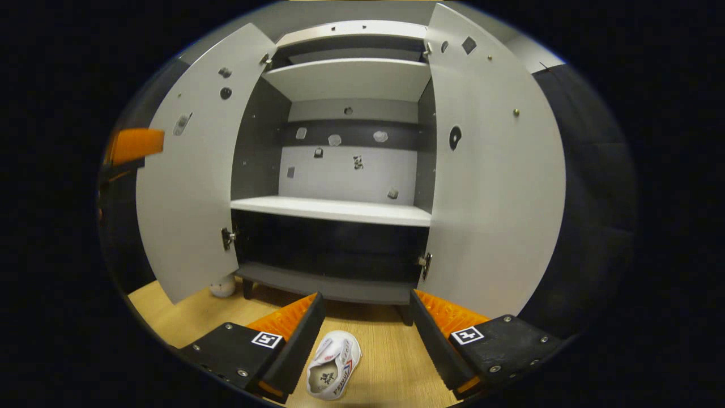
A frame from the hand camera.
From where the picture was taken, the point at [268, 162] is about 53.1 centimeters away.
The range from the camera to the point at [457, 179] is 23.1 centimeters.
Between the point at [405, 161] and the point at [369, 209], the lens is nearest to the point at [369, 209].
In the comparison between the point at [251, 194] and the point at [239, 166], the closer to the camera is the point at [239, 166].
